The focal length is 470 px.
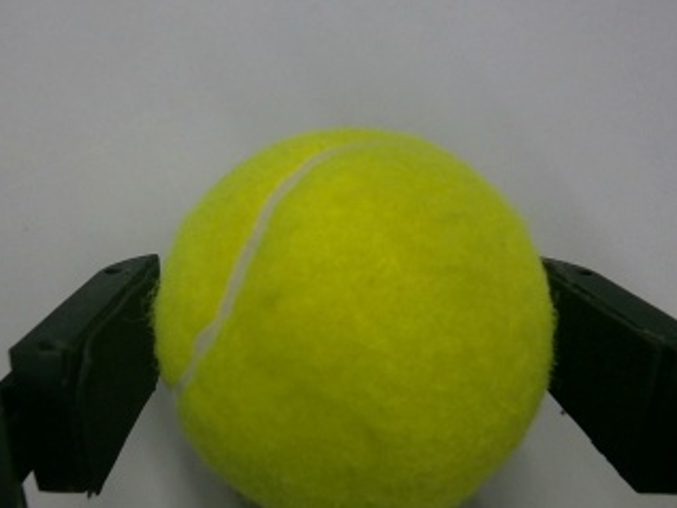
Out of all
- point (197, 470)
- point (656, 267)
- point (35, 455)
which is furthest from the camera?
point (656, 267)

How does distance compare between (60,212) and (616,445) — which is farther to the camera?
(60,212)

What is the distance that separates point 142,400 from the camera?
0.076 meters

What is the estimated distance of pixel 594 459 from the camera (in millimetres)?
112

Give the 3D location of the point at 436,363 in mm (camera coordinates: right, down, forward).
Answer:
(10, 11, 48)

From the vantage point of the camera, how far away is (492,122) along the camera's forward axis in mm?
137

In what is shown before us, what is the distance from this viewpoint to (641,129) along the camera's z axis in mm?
140

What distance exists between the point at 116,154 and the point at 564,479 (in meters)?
0.140

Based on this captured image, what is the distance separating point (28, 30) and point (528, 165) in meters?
0.154

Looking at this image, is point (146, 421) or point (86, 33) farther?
point (86, 33)

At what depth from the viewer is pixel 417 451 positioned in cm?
4.9

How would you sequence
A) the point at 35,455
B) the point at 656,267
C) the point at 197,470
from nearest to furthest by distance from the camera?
the point at 35,455 < the point at 197,470 < the point at 656,267

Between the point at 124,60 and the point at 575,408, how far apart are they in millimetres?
144

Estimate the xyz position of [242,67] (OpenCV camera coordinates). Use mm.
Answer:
(-29, -56, 136)

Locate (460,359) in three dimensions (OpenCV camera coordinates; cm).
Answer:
(1.3, 1.1, 5.0)

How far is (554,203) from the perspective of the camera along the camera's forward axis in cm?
13.1

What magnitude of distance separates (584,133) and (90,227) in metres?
0.140

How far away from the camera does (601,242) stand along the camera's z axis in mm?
128

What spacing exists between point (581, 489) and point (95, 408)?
107 mm

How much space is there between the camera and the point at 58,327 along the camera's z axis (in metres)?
0.062

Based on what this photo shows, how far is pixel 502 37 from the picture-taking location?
0.146 metres

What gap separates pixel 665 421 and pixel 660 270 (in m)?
0.074

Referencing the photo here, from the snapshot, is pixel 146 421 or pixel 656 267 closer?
pixel 146 421
